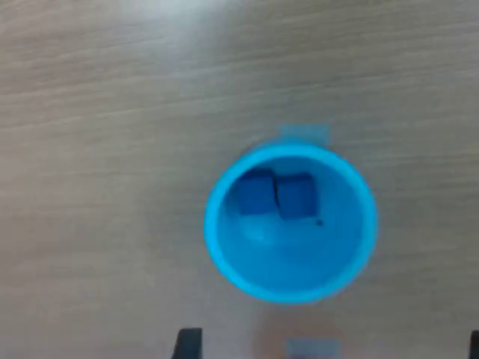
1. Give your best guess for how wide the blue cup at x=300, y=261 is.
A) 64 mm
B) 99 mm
B)
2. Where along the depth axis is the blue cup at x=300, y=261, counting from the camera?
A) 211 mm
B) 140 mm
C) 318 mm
C)
